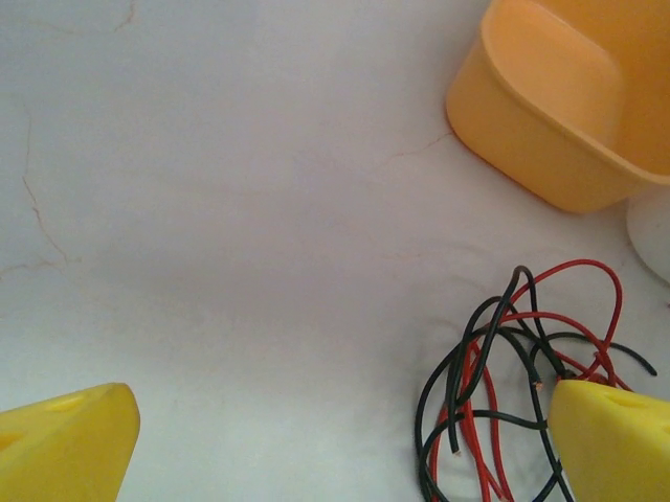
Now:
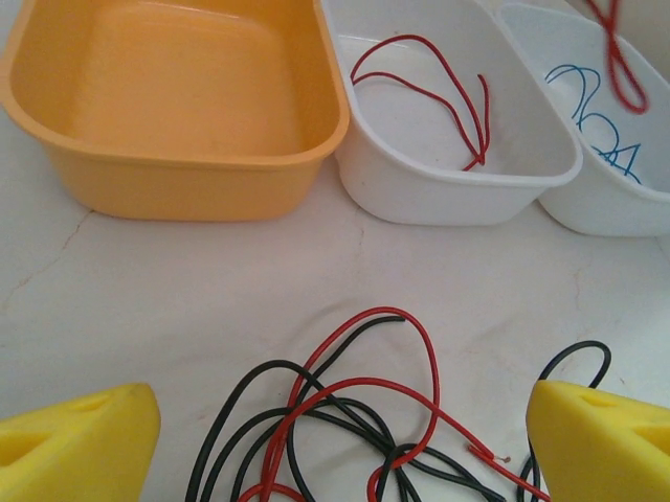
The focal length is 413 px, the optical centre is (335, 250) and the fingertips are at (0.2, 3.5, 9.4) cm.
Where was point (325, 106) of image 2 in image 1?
[646, 145]
